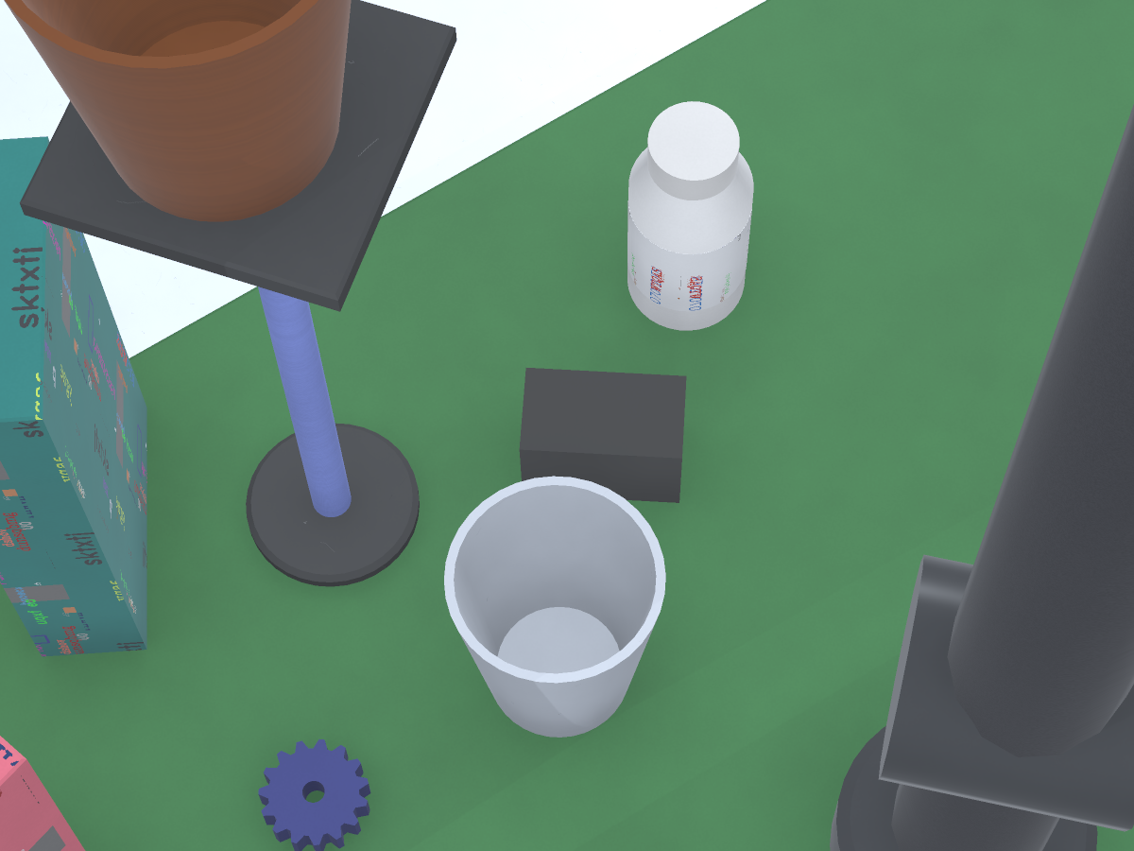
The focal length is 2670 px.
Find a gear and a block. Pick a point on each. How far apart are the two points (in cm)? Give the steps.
Gear: at (308, 779), depth: about 87.0 cm
Block: at (605, 430), depth: about 89.2 cm
Gap across the image: about 14.9 cm
Depth gap = 89.2 - 87.0 = 2.2 cm
Straight-line distance = sqrt(gap across the image^2 + depth gap^2) = sqrt(14.9^2 + 2.2^2) = 15.1 cm
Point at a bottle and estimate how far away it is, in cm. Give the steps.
Position in the image: (689, 218)
Opposite edges: (628, 211), (750, 220)
Apparent size = sqrt((750 - 628)^2 + (220 - 211)^2) = 122 px
Real size: about 4.1 cm
Depth = focal length * real size / apparent size = 2670 * 4.1 / 122 = 89.7 cm
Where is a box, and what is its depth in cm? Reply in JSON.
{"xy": [66, 437], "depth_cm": 77.0}
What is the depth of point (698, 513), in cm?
91.9
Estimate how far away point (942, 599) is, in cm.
70.5
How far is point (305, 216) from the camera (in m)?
0.673
